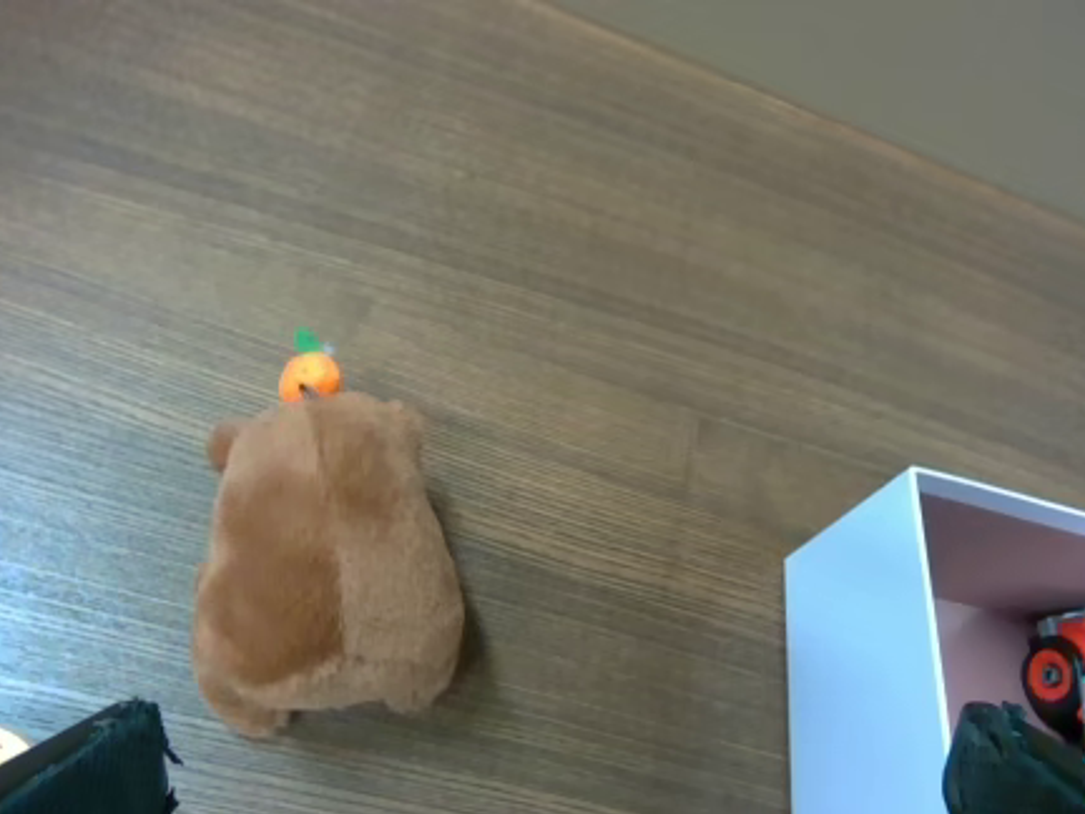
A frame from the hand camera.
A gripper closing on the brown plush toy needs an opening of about 6.8cm.
